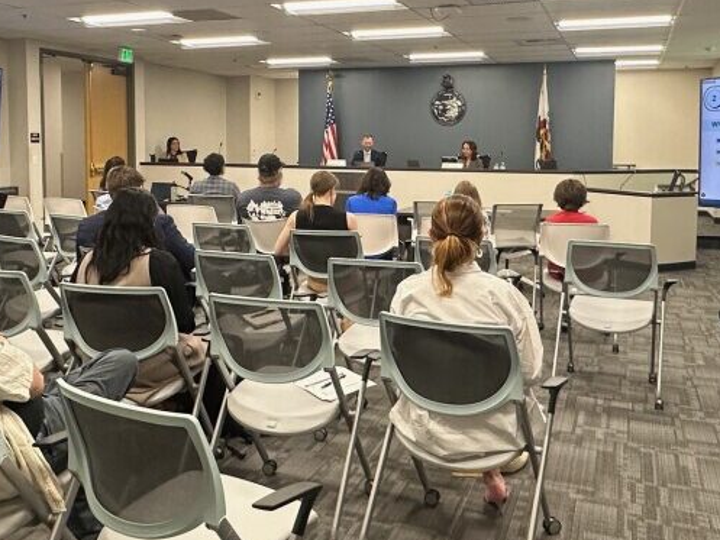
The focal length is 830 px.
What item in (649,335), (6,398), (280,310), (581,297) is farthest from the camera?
(649,335)

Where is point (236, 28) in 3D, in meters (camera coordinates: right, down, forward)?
(-1.52, -2.99, 10.24)

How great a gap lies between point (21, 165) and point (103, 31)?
239 cm

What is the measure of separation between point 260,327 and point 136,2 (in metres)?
6.49

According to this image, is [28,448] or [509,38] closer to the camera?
[28,448]

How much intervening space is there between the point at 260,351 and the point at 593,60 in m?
12.0

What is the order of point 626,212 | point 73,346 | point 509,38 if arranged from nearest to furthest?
point 73,346 → point 626,212 → point 509,38

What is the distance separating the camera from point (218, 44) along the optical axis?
1183 cm

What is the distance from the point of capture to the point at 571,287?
4.91 metres

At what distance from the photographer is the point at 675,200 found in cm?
906

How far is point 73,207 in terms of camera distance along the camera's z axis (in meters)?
7.72

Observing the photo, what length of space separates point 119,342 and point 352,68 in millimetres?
12359

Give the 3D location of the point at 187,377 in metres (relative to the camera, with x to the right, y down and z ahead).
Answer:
(-0.65, 0.41, 3.12)

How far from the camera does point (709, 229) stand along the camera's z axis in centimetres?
1337

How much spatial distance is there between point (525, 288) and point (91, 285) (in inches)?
188

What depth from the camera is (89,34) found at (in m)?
10.7

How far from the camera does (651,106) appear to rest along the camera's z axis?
16573 mm

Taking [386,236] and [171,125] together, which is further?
[171,125]

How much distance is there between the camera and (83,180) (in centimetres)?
1393

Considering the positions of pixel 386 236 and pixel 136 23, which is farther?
pixel 136 23

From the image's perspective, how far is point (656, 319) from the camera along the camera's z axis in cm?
462

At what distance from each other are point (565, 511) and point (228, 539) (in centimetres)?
180

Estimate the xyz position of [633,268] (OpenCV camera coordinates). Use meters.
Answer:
(1.48, -0.01, 4.48)
